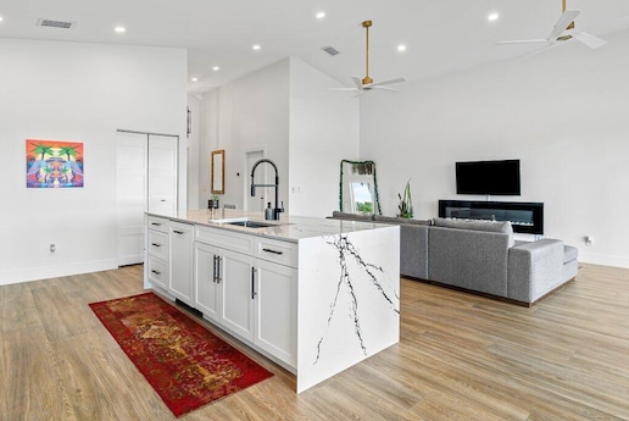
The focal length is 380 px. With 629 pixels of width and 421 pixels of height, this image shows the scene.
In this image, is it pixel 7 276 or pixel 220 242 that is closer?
pixel 220 242

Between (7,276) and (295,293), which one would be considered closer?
(295,293)

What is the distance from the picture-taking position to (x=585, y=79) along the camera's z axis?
583 cm

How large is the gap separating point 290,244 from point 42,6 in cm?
409

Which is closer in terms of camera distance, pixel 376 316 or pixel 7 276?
pixel 376 316

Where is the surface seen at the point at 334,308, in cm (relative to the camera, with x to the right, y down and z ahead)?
(13, 62, 243)

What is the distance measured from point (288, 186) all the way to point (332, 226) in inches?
181

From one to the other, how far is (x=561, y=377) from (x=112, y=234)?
543 cm

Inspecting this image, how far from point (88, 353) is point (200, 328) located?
0.82 m

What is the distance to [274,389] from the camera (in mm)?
2275

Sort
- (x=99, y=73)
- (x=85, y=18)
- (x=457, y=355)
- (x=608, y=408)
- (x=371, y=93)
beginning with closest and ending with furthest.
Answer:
(x=608, y=408), (x=457, y=355), (x=85, y=18), (x=99, y=73), (x=371, y=93)

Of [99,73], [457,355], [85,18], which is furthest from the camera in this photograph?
[99,73]

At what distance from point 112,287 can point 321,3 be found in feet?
14.5

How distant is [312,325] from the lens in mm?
2292

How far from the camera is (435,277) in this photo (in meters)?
4.64

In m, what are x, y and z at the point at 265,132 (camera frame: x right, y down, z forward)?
(-1.03, -1.63, 7.78)

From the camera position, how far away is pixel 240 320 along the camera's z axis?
269 centimetres

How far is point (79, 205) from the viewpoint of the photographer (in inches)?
203

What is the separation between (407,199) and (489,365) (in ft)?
18.2

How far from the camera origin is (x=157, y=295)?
13.7 feet

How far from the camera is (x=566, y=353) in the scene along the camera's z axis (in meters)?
2.84

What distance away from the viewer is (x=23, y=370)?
2.47 m

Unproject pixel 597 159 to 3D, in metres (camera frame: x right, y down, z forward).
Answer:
(4.27, -0.78, 5.81)
